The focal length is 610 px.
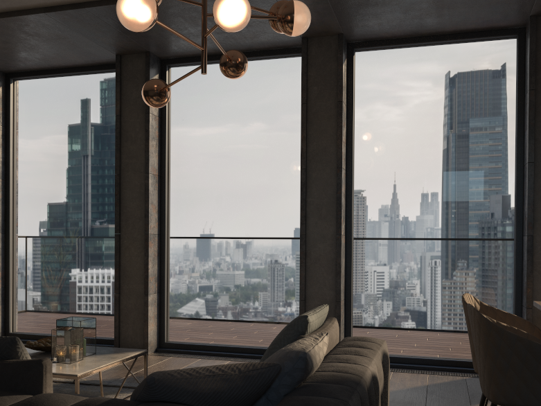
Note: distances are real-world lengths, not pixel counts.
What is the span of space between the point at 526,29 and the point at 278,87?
2.23 m

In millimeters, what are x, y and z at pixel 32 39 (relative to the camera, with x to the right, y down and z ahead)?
(-2231, -1521, 5779)

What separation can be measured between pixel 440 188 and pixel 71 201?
3.84 m

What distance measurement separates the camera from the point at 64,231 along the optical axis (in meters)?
6.62

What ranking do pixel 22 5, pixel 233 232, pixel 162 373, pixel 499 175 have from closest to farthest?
pixel 162 373 → pixel 22 5 → pixel 499 175 → pixel 233 232

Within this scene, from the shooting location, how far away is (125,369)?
525 cm

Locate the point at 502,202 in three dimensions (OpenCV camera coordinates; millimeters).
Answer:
(2036, 2, 5461)

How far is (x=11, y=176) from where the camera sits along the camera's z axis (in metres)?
6.82

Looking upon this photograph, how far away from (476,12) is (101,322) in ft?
15.3

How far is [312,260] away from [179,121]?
2034 millimetres

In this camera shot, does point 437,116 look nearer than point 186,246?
Yes

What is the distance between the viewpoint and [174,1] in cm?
490

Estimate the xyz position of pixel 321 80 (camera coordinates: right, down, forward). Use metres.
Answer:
(0.46, -1.11, 5.69)

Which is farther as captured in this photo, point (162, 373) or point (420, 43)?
point (420, 43)

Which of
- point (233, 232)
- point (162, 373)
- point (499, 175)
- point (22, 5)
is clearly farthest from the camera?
point (233, 232)

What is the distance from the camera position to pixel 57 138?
671 centimetres

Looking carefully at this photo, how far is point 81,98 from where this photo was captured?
6.66 meters

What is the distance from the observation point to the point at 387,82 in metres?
5.80

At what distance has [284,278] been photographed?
5932 millimetres

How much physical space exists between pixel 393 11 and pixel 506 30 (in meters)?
1.13

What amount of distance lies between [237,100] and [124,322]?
8.20 feet

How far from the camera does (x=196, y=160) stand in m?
6.26

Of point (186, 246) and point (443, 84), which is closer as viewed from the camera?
point (443, 84)
